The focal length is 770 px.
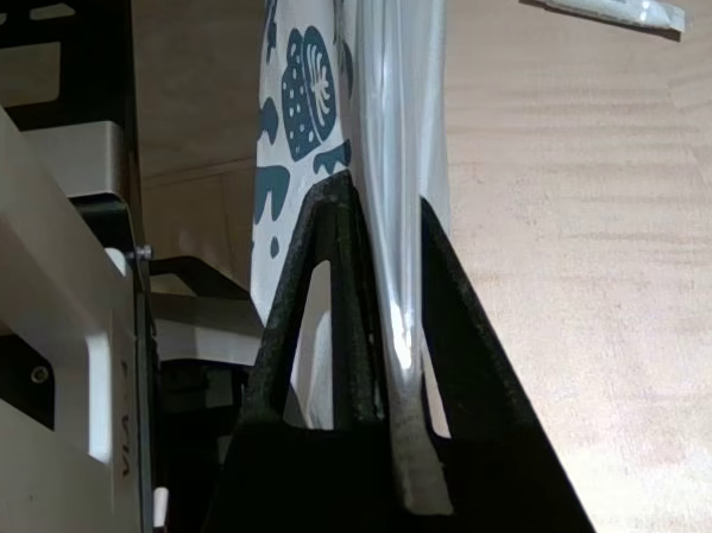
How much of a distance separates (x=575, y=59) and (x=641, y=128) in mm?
44

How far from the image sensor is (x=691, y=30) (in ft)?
1.16

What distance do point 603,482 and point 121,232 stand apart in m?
0.30

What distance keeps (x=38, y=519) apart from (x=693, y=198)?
0.28 m

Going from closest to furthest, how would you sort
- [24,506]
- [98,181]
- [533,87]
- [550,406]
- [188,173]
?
[24,506]
[550,406]
[533,87]
[98,181]
[188,173]

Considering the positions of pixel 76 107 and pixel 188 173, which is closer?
pixel 76 107

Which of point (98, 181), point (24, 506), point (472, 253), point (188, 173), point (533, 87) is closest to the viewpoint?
point (24, 506)

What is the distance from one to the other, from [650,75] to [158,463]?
1.063 feet

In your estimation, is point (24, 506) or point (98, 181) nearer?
point (24, 506)

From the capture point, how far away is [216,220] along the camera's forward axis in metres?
1.17

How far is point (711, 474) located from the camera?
0.28 meters

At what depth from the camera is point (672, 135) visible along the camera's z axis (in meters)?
0.33

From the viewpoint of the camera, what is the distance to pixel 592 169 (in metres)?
0.33

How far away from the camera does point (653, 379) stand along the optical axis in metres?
0.30

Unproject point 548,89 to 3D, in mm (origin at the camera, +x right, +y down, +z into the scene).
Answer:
(86, -80, 347)

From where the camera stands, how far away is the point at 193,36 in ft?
4.30

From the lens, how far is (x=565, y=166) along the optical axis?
0.33m

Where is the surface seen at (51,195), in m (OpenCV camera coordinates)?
(-0.126, -0.030, 0.309)

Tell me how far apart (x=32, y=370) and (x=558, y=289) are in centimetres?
28.4

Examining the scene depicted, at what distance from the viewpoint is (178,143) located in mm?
1229

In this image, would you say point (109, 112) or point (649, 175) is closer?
point (649, 175)

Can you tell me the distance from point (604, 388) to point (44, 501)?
0.20 metres

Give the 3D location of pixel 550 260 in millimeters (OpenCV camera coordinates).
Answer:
(78, -3, 316)
